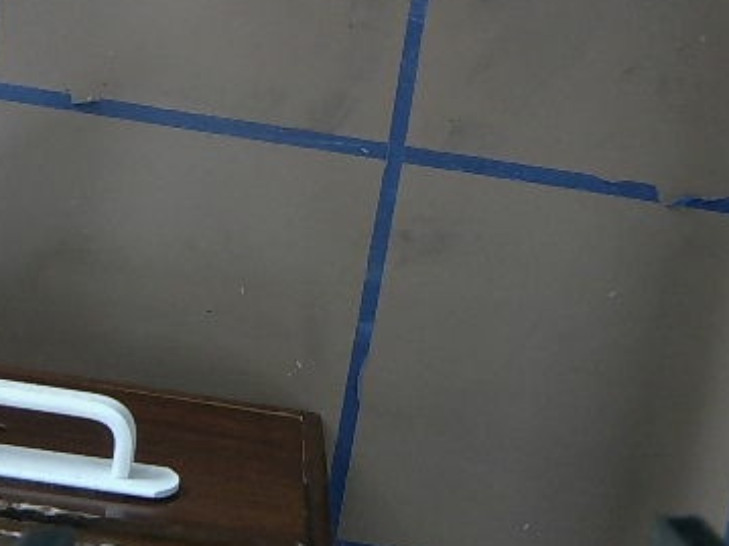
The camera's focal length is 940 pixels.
What's the depth to the surface at (x=254, y=17)?
0.522 meters
depth check: the surface at (x=191, y=542) vs the surface at (x=431, y=285), which is farther
The surface at (x=431, y=285)
Not the pixel distance, the real one: how far is the surface at (x=254, y=17) from the surface at (x=51, y=151)?
0.141 meters
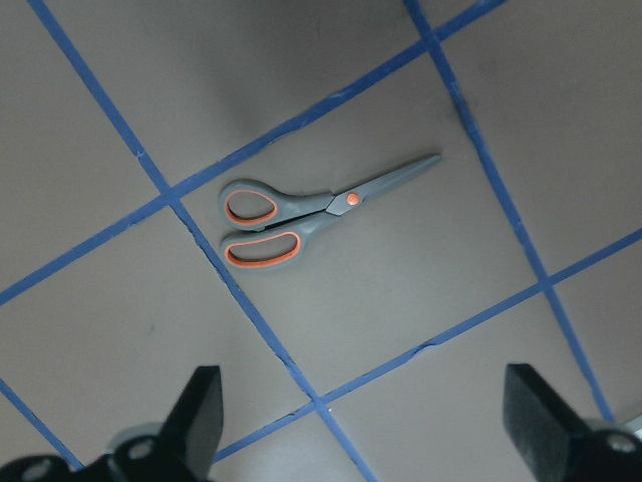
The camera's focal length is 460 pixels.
What's the depth to the surface at (x=280, y=46)?
0.354 meters
depth check: the surface at (x=167, y=130) vs the surface at (x=159, y=401), which is farther
The surface at (x=159, y=401)
Not the pixel distance, the real one: how far is the surface at (x=518, y=125) from the surface at (x=423, y=290)?
0.159 meters
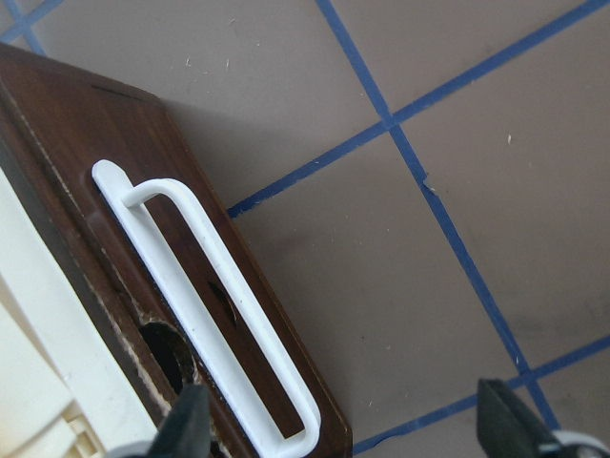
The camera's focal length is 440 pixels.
What's the depth to the surface at (x=171, y=289)?
0.225 meters
depth check: the surface at (x=558, y=115) vs the surface at (x=230, y=269), which is farther
The surface at (x=558, y=115)
Not the pixel distance, the real one: how far is the surface at (x=171, y=289) from the surface at (x=159, y=226)?
0.049 meters
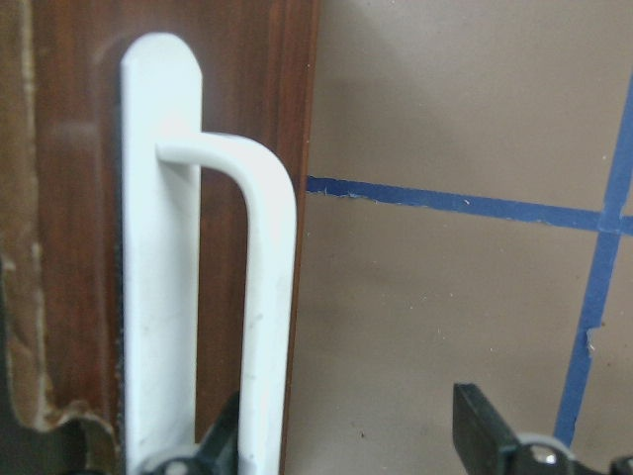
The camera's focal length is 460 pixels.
What's the depth to the surface at (x=129, y=317)?
0.117 meters
depth check: the surface at (x=96, y=449) vs the surface at (x=616, y=48), which is farther
The surface at (x=616, y=48)
Not the pixel distance, the real one: how far is the surface at (x=96, y=449) from the surface at (x=129, y=317)?
0.034 meters
